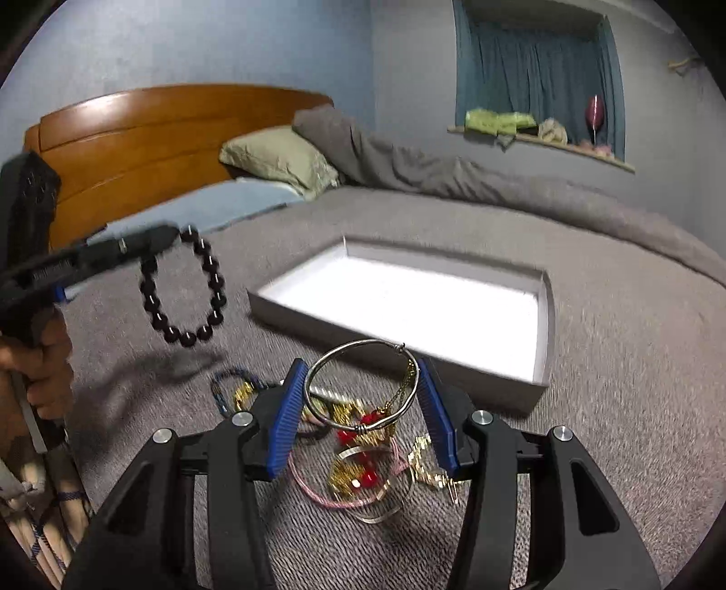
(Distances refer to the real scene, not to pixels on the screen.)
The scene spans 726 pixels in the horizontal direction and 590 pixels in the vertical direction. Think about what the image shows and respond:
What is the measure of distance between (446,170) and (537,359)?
82.5 cm

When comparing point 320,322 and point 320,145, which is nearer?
point 320,322

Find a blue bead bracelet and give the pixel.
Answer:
[218, 394]

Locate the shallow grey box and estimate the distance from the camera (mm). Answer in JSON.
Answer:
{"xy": [542, 318], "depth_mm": 233}

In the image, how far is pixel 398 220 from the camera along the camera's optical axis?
629mm

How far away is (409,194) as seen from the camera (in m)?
0.900

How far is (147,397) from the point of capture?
0.185m

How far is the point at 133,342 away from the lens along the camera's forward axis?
24.3 centimetres

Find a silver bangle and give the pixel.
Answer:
[363,386]

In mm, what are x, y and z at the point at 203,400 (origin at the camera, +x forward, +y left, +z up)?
(189, 126, -83)

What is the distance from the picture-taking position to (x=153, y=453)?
2.11 inches

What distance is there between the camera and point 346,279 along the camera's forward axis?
0.372m

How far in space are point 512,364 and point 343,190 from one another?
36.30 inches

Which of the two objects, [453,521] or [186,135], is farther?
[186,135]

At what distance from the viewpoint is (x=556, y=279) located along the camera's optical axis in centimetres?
35.4

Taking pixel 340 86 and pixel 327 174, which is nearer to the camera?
pixel 327 174

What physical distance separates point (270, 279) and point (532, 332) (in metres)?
0.299

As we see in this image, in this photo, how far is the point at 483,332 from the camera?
0.255m

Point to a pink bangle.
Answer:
(313,488)

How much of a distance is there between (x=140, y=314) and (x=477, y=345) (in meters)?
0.408

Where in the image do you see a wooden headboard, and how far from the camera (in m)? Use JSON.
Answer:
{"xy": [150, 150], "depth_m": 0.691}

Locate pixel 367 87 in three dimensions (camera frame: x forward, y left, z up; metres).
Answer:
(1.894, -0.067, 1.789)
